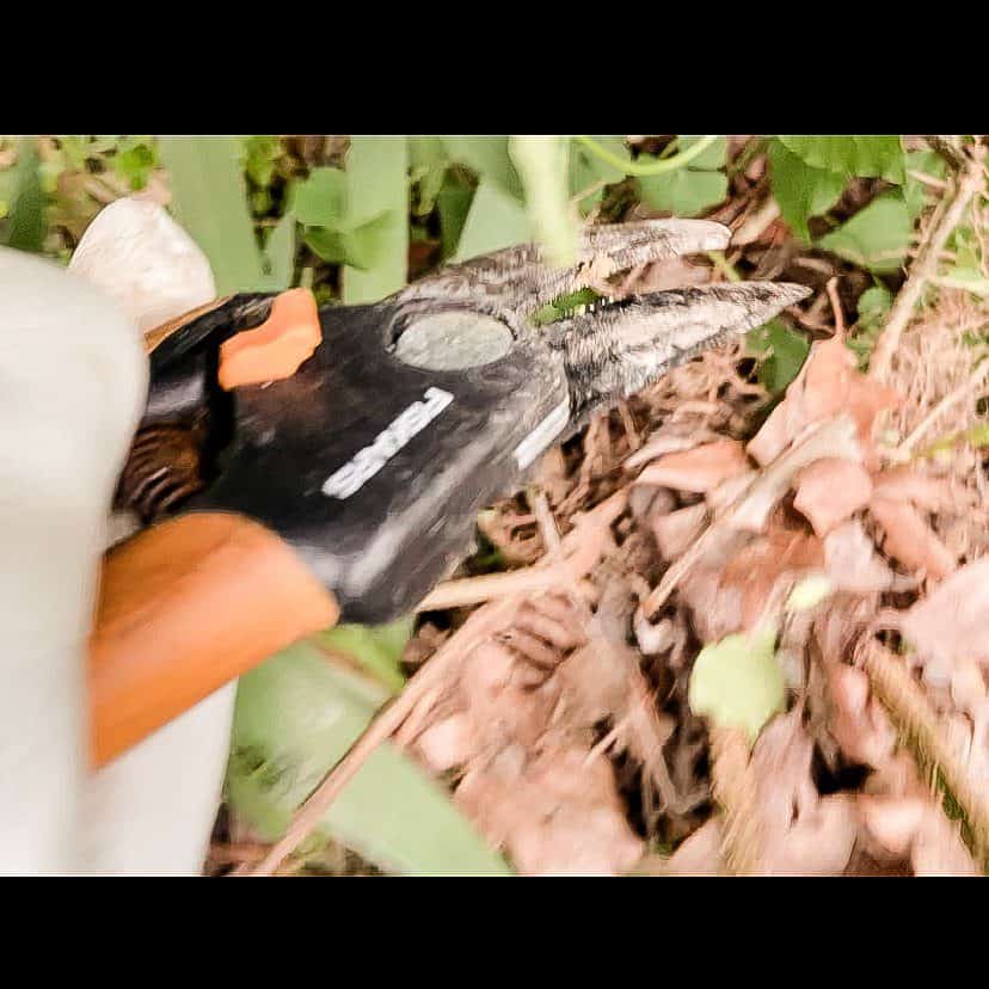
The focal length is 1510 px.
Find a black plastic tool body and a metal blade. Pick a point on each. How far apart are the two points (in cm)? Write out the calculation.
Black plastic tool body: pixel (388, 492), depth ≈ 25.1 cm
Metal blade: pixel (658, 335), depth ≈ 27.7 cm
Difference across the image ≈ 5.6 cm
Depth difference = 27.7 - 25.1 = 2.6 cm
Total distance = √(difference across the image² + depth difference²) = √(5.6² + 2.6²) = 6.2 cm
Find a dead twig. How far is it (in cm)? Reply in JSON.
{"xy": [428, 685], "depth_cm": 27.3}
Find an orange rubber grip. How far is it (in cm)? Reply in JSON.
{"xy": [190, 620], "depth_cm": 23.1}
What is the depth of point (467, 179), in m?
0.306
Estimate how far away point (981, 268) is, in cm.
29.4
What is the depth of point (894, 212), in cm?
29.6
